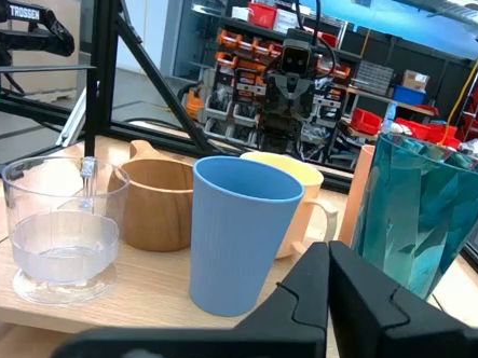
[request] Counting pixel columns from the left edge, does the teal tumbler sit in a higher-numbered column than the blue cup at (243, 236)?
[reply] Yes.
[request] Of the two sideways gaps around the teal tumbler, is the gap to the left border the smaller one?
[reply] No.
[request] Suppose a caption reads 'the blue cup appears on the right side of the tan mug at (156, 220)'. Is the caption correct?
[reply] Yes.
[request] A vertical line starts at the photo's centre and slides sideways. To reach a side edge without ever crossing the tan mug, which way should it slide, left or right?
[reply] Right.
